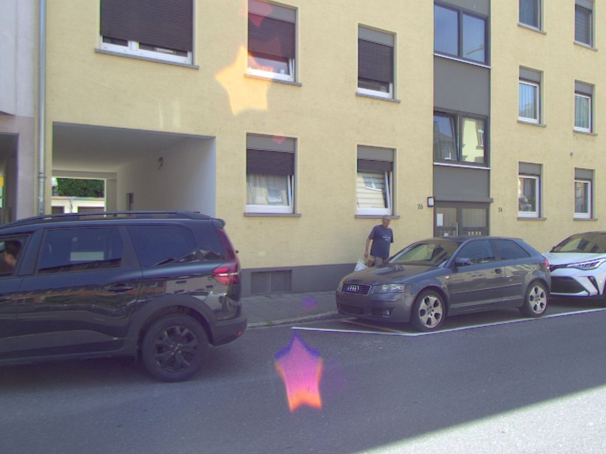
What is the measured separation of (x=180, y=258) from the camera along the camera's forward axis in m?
5.17

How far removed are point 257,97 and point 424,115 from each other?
4874 mm

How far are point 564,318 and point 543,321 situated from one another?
0.41 meters

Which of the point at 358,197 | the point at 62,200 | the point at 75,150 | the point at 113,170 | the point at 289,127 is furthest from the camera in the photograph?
the point at 62,200

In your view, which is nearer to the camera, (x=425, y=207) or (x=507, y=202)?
(x=425, y=207)

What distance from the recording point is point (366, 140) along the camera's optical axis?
12249 millimetres

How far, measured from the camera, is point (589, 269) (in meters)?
10.3

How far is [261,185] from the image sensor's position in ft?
36.3

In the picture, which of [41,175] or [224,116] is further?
[224,116]

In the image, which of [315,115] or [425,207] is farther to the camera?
[425,207]

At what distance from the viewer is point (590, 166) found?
690 inches

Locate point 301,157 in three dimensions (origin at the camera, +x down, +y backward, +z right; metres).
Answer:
(-1.47, -11.26, -0.05)

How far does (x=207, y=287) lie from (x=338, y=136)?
730cm

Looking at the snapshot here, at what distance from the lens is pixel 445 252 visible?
8320 mm

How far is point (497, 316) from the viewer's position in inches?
340

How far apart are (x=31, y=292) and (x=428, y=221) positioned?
1041cm

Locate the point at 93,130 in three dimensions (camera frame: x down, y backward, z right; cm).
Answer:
(-203, -1104, -460)

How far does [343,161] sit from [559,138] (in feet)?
28.4

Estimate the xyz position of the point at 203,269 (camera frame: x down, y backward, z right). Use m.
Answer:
(0.41, -5.21, -1.02)

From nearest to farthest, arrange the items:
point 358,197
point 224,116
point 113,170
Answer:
point 224,116, point 358,197, point 113,170

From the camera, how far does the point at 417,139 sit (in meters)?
13.1

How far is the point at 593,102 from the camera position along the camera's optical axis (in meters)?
17.5

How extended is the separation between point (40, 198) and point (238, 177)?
3.69 meters
